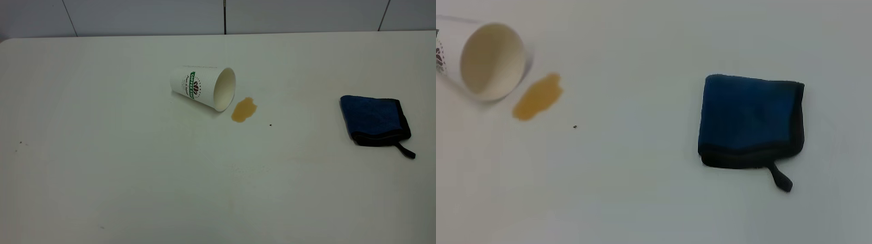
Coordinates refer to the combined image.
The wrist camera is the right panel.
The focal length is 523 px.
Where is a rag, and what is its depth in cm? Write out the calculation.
Position in the image: (751, 121)
Edges: (700, 127), (804, 138)
Size in pixels = √((804 - 700)² + (138 - 127)²) = 105 px
Real size ≈ 11.5 cm
Depth = focal length · real size / size in pixels = 523 · 11.5 / 105 = 57.3 cm
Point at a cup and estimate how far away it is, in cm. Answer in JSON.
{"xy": [489, 61], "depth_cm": 62.3}
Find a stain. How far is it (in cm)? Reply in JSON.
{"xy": [537, 96], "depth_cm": 63.0}
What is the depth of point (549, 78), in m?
0.65
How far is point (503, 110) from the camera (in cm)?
62.0
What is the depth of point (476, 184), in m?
0.57
